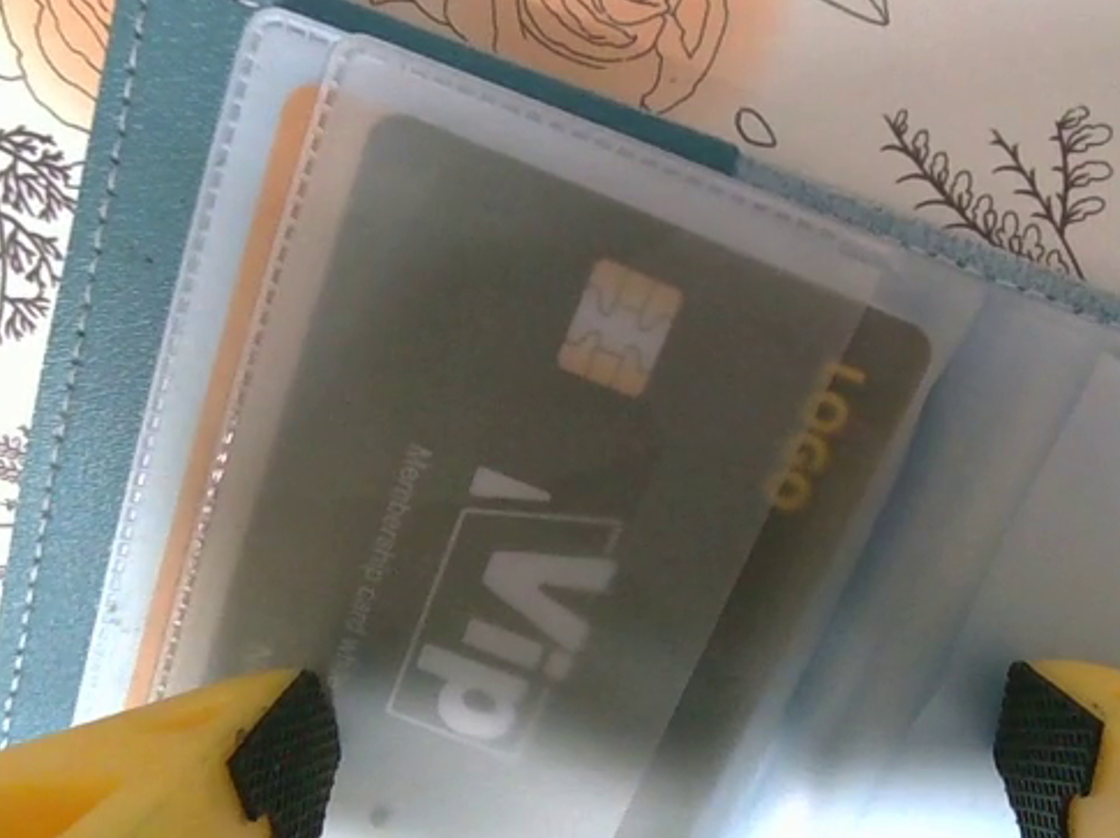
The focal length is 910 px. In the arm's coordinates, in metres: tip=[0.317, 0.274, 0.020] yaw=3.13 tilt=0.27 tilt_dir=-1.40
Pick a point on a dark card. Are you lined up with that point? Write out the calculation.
Dark card: at (585, 529)
Spot straight below the gripper: (669, 707)
Error right in the image ≈ -0.007 m
Error up in the image ≈ 0.021 m
Image right, in the arm's axes = (cos(yaw), sin(yaw)) = (cos(3.13), sin(3.13)) = (-1.000, 0.012)
Image up, in the arm's axes = (-sin(yaw), cos(yaw)) = (-0.012, -1.000)
Move = error right × image right + error up × image up = -0.007 × (-1.000, 0.012) + 0.021 × (-0.012, -1.000) = (0.007, -0.021) m
Target = tip + move = (0.317, 0.274) + (0.007, -0.021) = (0.324, 0.253) m
Length of the move = √(0.007² + (-0.021)²) = 0.022 m
Lined up (within 0.02 m)? 0.022 ≥ 0.02, so no
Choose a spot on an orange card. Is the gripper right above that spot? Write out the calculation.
Orange card: at (262, 252)
Spot straight below the gripper: (669, 707)
Error right in the image ≈ -0.037 m
Error up in the image ≈ 0.048 m
Image right, in the arm's axes = (cos(yaw), sin(yaw)) = (cos(3.13), sin(3.13)) = (-1.000, 0.012)
Image up, in the arm's axes = (-sin(yaw), cos(yaw)) = (-0.012, -1.000)
Move = error right × image right + error up × image up = -0.037 × (-1.000, 0.012) + 0.048 × (-0.012, -1.000) = (0.036, -0.048) m
Target = tip + move = (0.317, 0.274) + (0.036, -0.048) = (0.353, 0.226) m
Length of the move = √(0.036² + (-0.048)²) = 0.060 m
Lined up (within 0.02 m)? 0.060 ≥ 0.02, so no
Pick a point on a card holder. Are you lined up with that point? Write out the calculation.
Card holder: at (72, 342)
Spot straight below the gripper: (669, 707)
Error right in the image ≈ -0.058 m
Error up in the image ≈ 0.038 m
Image right, in the arm's axes = (cos(yaw), sin(yaw)) = (cos(3.13), sin(3.13)) = (-1.000, 0.012)
Image up, in the arm's axes = (-sin(yaw), cos(yaw)) = (-0.012, -1.000)
Move = error right × image right + error up × image up = -0.058 × (-1.000, 0.012) + 0.038 × (-0.012, -1.000) = (0.058, -0.039) m
Target = tip + move = (0.317, 0.274) + (0.058, -0.039) = (0.375, 0.235) m
Length of the move = √(0.058² + (-0.039)²) = 0.070 m
Lined up (within 0.02 m)? 0.070 ≥ 0.02, so no
